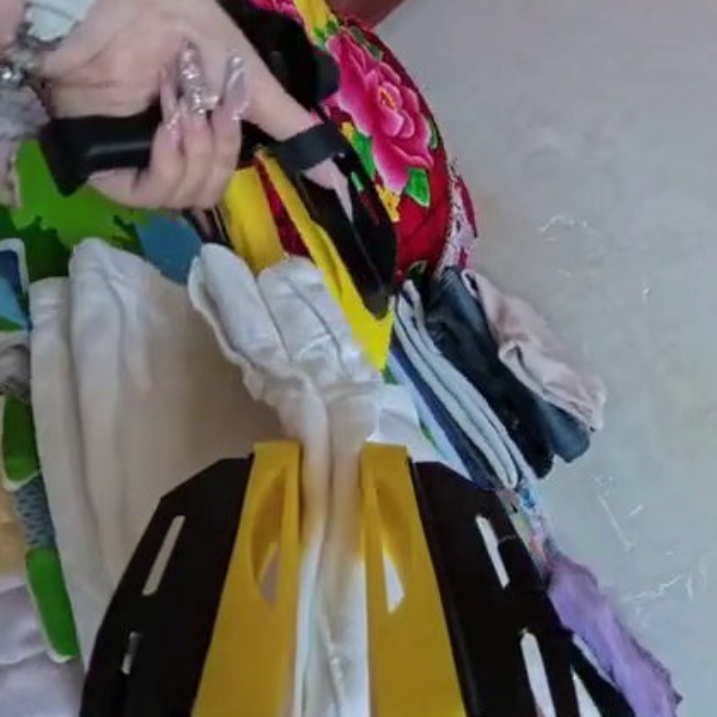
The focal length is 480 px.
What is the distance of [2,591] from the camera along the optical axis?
0.179 metres

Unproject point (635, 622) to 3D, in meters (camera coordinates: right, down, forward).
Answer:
(0.755, 0.661, 1.025)

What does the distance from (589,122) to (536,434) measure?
3.306 ft

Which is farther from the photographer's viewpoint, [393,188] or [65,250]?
[393,188]

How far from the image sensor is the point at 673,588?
39.40 inches

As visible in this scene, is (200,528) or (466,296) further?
(466,296)

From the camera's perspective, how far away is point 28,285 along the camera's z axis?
0.962 feet

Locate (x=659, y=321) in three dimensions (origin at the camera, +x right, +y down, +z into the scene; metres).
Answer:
(0.776, -0.120, 1.118)

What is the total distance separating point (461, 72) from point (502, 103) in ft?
0.622

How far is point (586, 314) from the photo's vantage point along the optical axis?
1206mm

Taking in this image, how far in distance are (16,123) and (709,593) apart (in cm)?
159.2

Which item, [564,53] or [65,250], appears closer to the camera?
[65,250]

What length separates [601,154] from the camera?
122.3cm

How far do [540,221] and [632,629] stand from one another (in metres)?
1.132

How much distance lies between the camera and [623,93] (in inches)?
47.30

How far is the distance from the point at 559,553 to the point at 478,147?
3.809ft

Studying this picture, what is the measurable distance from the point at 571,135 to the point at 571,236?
12.44 inches

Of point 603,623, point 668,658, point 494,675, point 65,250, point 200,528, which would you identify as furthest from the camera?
point 668,658

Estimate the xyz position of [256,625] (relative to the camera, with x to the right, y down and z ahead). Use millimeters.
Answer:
(-16, 41, 66)

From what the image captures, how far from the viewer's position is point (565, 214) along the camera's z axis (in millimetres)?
1256

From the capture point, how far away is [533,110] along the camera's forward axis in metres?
1.321

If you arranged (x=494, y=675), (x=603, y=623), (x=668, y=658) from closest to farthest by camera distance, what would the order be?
(x=494, y=675), (x=603, y=623), (x=668, y=658)

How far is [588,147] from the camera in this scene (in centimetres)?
124.1
